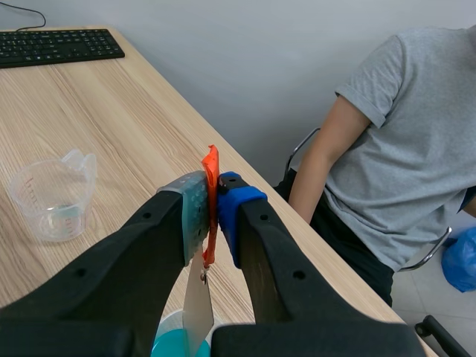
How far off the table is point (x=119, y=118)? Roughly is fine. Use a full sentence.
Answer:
Relative to the table, the height of point (x=119, y=118) is 0 cm.
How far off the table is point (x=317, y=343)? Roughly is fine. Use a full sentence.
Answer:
Measured up from the table, point (x=317, y=343) is at 38 cm.
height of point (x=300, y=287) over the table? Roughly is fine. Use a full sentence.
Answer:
Point (x=300, y=287) is 37 cm above the table.
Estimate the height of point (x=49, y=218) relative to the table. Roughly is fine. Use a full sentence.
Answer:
Measured up from the table, point (x=49, y=218) is at 6 cm.
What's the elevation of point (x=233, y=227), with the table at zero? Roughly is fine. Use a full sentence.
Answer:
Relative to the table, the height of point (x=233, y=227) is 34 cm.
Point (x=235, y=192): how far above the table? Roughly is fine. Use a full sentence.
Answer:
Measured up from the table, point (x=235, y=192) is at 35 cm.
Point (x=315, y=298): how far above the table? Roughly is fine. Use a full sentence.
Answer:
Relative to the table, the height of point (x=315, y=298) is 37 cm.
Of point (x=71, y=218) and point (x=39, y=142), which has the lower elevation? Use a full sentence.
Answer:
The one that's lower is point (x=39, y=142).
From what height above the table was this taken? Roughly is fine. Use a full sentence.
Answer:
The camera is 43 cm above the table.
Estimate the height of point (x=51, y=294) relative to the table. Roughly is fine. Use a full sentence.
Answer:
Relative to the table, the height of point (x=51, y=294) is 36 cm.
